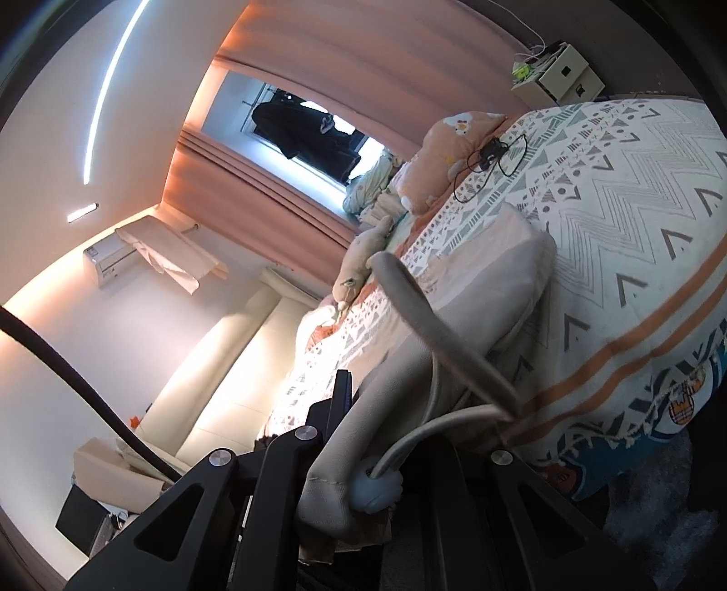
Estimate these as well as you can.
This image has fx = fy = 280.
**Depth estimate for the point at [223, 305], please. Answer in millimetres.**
~1984 millimetres

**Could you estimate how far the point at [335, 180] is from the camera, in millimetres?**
~2291 millimetres

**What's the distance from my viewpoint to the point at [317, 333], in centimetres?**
~166.0 centimetres

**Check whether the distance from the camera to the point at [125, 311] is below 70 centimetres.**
no

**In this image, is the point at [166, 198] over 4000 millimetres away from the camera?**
no

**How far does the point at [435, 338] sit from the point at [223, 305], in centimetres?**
~217.2 centimetres

